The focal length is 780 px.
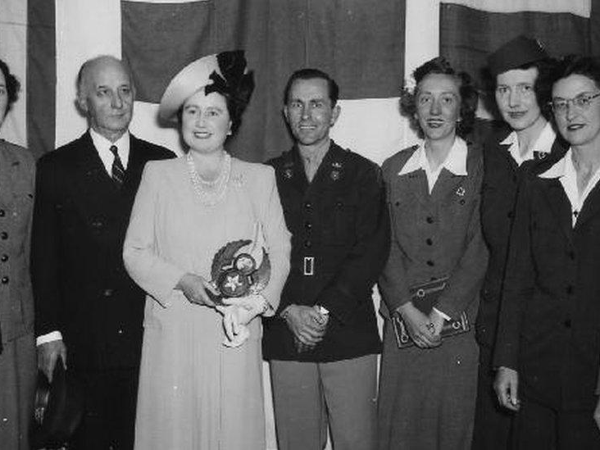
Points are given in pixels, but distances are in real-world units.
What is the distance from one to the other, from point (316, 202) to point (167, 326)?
0.92m

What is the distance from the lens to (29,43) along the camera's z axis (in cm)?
409

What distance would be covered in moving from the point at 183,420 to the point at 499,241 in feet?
5.04

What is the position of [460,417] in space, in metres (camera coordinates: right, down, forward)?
(0.72, 0.87, 3.53)

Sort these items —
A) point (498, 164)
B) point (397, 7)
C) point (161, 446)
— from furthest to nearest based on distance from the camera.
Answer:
point (397, 7) → point (498, 164) → point (161, 446)

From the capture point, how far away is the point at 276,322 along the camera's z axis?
3502 millimetres

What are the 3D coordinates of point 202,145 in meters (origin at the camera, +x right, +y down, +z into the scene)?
(-0.38, -0.31, 3.07)

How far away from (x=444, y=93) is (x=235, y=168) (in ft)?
3.57

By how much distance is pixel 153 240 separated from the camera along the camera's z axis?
3048mm

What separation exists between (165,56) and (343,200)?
1.37 m

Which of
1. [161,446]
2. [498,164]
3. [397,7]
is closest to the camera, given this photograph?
[161,446]

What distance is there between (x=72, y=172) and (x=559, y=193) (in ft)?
6.55

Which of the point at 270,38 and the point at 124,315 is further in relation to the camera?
the point at 270,38

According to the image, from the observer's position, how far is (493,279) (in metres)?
3.42

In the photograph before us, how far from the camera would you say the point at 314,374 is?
11.4 feet

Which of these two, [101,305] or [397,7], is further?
[397,7]

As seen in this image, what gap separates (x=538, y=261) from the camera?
3.03 m

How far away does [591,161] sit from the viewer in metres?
3.03

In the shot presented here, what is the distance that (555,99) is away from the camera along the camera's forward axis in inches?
122

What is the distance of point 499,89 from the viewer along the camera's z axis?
364 centimetres

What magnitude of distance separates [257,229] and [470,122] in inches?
51.9

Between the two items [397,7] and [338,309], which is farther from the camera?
[397,7]

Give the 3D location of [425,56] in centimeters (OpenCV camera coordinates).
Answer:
(68, -91, 425)
